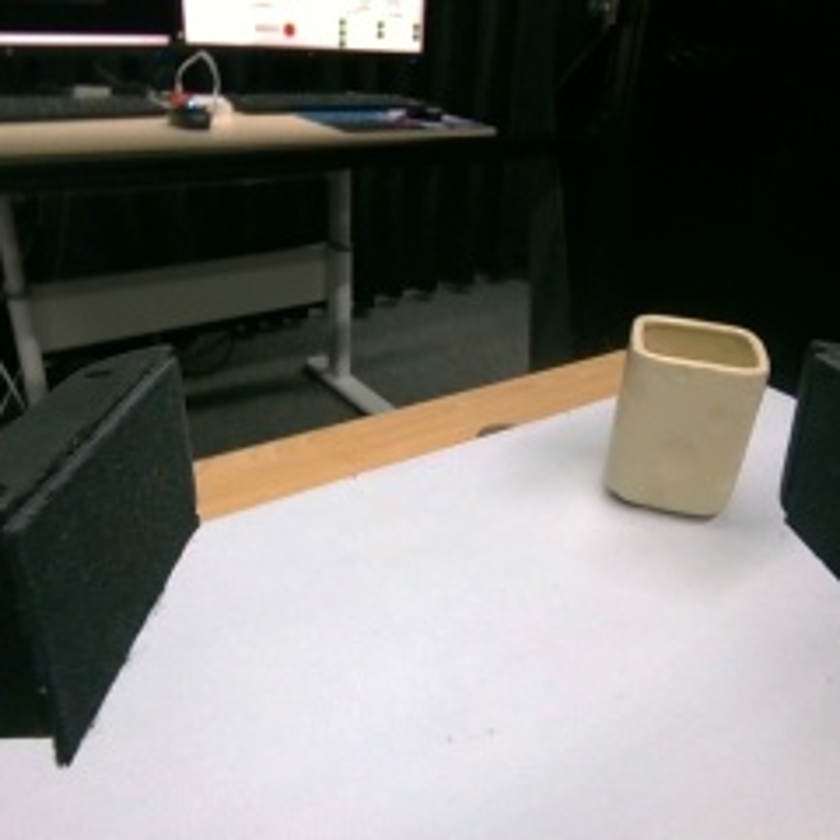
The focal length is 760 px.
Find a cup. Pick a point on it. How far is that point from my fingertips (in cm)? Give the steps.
Where the fingertips would meet: pixel (470, 387), depth: about 10.8 cm
Cup: pixel (680, 411), depth: about 45.5 cm
Ahead = object depth - fingertip depth = 45.5 - 10.8 = 34.7 cm
Right of the fingertips: about 14.1 cm
Down from the fingertips: about -0.1 cm
Distance = sqrt(ahead^2 + right^2 + down^2) = sqrt(34.7^2 + 14.1^2 + (-0.1)^2) = 37.5 cm
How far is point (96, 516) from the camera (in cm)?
8.2
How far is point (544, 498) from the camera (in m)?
0.501
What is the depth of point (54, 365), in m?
2.064
